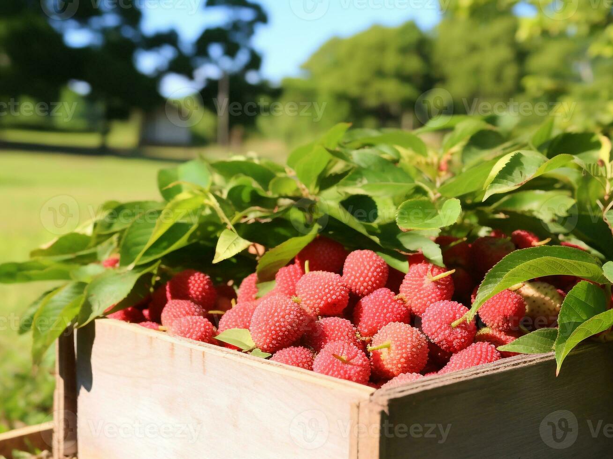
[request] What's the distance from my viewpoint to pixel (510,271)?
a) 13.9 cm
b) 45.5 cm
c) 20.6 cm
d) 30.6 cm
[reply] b) 45.5 cm
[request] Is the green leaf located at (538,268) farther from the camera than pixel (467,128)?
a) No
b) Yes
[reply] a) No
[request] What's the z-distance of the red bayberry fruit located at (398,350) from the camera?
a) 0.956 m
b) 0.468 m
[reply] b) 0.468 m
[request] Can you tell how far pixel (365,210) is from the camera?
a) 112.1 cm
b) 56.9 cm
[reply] b) 56.9 cm
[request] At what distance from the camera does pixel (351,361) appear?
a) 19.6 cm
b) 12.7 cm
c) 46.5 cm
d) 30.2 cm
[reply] c) 46.5 cm
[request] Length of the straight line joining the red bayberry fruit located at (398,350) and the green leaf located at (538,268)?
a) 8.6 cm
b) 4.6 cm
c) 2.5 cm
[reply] a) 8.6 cm
